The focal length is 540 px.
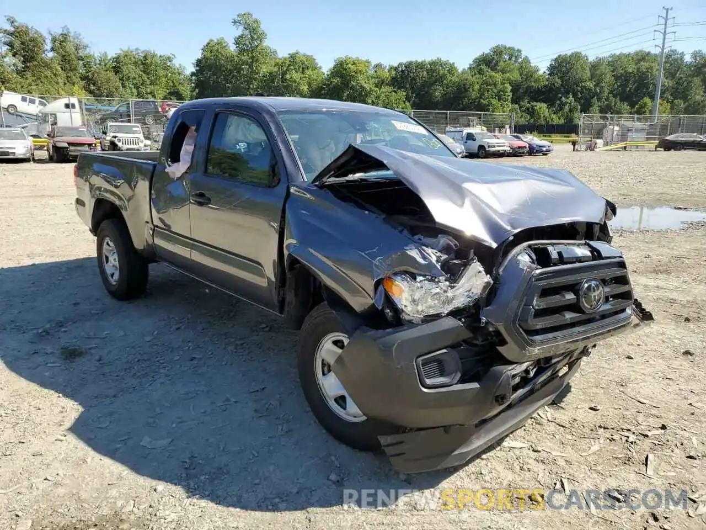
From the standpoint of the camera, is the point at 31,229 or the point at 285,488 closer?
the point at 285,488

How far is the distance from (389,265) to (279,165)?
4.55ft

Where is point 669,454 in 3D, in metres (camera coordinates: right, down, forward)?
(1.83, 1.09, 3.13)

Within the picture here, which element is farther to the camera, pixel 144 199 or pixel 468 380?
pixel 144 199

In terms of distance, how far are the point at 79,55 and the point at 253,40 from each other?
21.6m

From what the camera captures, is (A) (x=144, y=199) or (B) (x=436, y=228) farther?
(A) (x=144, y=199)

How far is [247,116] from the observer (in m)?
4.10

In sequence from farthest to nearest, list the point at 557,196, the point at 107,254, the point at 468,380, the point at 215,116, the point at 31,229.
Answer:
1. the point at 31,229
2. the point at 107,254
3. the point at 215,116
4. the point at 557,196
5. the point at 468,380

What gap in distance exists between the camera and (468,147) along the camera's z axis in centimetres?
3272

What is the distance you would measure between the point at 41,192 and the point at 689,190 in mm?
17127

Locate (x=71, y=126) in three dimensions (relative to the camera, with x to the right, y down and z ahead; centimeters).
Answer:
(-1275, -626, 2459)

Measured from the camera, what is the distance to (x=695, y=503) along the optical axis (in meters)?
2.73

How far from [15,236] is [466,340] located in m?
8.79

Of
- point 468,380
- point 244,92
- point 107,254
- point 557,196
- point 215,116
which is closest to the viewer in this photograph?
point 468,380

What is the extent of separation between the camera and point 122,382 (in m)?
4.02

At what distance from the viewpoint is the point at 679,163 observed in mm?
25078

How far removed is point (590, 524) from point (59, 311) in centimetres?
504

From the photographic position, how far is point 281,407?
3658 mm

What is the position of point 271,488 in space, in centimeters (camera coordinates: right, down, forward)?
(-43, 118, 288)

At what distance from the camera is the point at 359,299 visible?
9.14 feet

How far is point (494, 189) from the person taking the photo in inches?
115

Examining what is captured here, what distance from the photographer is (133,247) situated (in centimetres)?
550

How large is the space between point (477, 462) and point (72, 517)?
212 centimetres
